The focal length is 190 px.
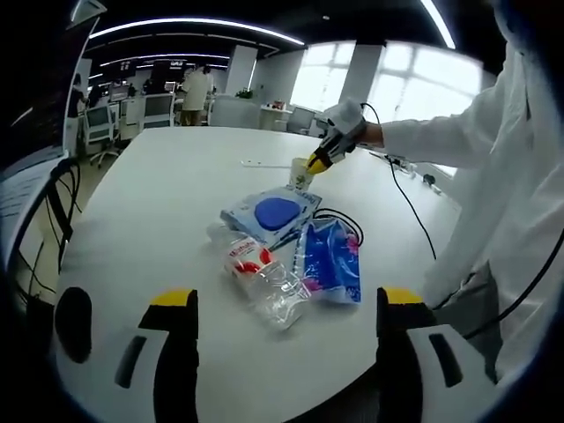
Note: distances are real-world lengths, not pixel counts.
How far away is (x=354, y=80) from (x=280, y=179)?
3.219m

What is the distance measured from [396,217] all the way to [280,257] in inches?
17.45

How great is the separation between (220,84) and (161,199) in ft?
20.211

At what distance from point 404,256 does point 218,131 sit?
37.61 inches

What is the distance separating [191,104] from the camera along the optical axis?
2085 millimetres

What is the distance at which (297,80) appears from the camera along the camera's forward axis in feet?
12.876

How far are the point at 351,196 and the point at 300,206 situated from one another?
0.785ft

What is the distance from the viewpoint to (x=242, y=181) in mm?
471

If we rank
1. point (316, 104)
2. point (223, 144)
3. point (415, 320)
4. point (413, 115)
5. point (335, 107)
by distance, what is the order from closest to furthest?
1. point (415, 320)
2. point (335, 107)
3. point (223, 144)
4. point (413, 115)
5. point (316, 104)

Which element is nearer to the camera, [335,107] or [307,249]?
[307,249]

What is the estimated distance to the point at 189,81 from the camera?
1.884 m

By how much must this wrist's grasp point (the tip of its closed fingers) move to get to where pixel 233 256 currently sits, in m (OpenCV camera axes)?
(-0.062, 0.005, 0.083)

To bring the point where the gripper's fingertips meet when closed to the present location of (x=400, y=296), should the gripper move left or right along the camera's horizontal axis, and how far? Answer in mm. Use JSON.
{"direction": "right", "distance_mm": 70}

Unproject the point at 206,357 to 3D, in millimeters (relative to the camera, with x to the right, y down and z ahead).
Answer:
(-87, 157, 136)

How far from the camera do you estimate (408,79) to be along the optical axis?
1.785 meters

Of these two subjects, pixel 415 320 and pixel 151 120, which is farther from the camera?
pixel 151 120

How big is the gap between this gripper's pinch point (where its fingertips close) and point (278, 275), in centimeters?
8.3

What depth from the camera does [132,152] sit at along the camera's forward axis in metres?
0.469

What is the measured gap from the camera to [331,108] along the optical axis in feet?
1.130

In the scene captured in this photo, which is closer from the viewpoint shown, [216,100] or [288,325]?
[288,325]

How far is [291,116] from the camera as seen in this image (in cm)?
305.4

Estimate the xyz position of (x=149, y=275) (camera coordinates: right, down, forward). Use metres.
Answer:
(-0.191, 0.090, 0.191)

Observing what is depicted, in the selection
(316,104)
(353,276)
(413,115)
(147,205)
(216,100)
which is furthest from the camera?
(316,104)

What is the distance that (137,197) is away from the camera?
30.3 centimetres

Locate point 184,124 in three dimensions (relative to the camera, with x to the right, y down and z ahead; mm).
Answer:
(-1602, -1315, 2337)

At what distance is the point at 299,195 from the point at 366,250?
0.196 metres

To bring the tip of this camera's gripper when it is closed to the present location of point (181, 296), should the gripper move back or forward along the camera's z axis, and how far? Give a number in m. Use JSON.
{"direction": "back", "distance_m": 0.040}
